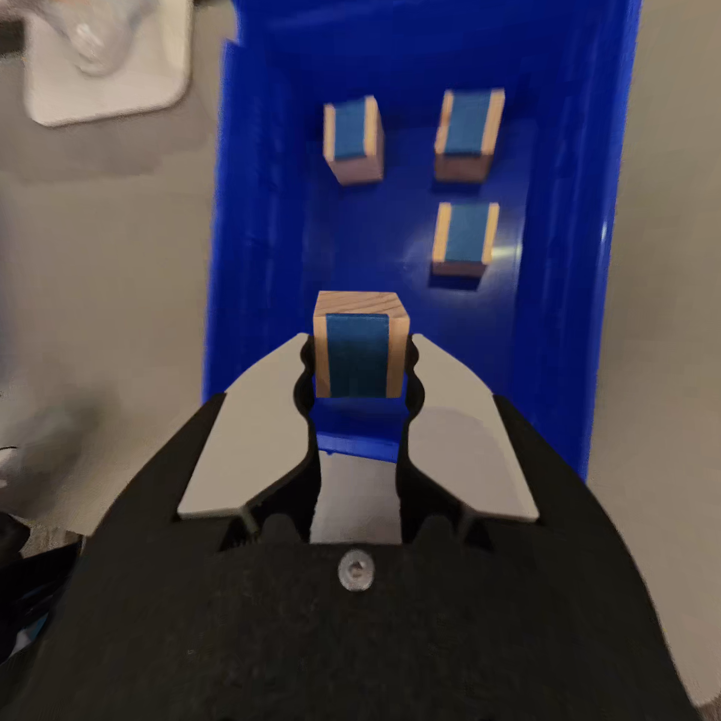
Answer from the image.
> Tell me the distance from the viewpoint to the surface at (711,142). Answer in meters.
0.204 m
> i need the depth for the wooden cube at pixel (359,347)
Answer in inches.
4.9 in
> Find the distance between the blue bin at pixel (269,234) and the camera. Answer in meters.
0.228 m
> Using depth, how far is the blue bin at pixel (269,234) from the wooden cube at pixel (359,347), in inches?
6.0 in
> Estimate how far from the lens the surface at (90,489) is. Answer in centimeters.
35.8 cm
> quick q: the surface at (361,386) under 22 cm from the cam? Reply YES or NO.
YES
